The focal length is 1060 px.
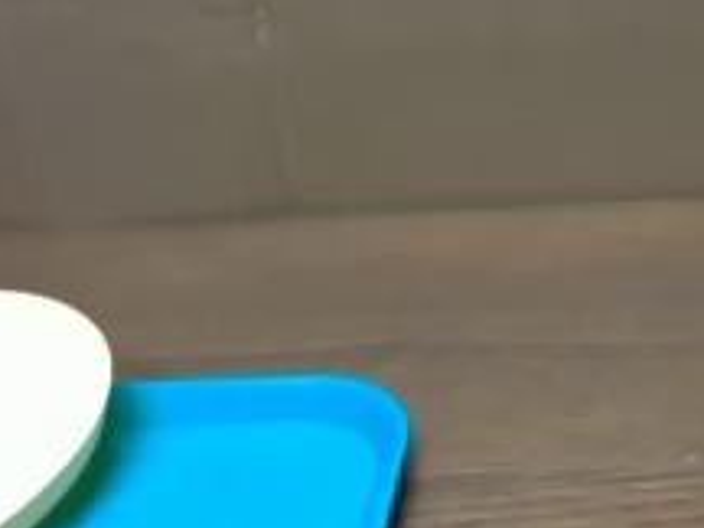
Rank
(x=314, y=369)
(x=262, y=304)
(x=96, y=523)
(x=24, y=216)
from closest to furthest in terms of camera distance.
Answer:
(x=96, y=523)
(x=314, y=369)
(x=262, y=304)
(x=24, y=216)

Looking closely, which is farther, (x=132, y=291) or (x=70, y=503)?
(x=132, y=291)

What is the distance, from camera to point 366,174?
0.637 meters

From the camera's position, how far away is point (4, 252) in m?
0.670

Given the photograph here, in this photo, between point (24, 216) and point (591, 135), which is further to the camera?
point (24, 216)

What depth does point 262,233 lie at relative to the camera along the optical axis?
639 millimetres

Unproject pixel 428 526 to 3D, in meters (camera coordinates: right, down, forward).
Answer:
(0.028, 0.093, 0.383)

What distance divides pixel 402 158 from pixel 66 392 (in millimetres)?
245

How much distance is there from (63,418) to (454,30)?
28.3 centimetres

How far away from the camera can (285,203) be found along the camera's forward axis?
2.163 feet

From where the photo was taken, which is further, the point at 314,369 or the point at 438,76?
the point at 438,76

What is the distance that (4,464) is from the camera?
454mm

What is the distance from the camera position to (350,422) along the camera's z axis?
1.448ft

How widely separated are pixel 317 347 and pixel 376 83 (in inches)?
6.80

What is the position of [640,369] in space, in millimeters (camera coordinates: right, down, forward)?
(124, 46, 445)

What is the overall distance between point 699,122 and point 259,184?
0.262m

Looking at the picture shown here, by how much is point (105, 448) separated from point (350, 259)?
181 millimetres

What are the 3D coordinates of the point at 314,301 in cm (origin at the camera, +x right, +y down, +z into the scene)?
(-1.6, 1.9, 55.3)

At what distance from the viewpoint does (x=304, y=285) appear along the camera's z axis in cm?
57.4

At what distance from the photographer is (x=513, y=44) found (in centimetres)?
57.8

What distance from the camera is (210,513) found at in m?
0.411

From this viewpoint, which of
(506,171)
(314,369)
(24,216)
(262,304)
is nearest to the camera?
(314,369)

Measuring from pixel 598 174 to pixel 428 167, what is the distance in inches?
3.91
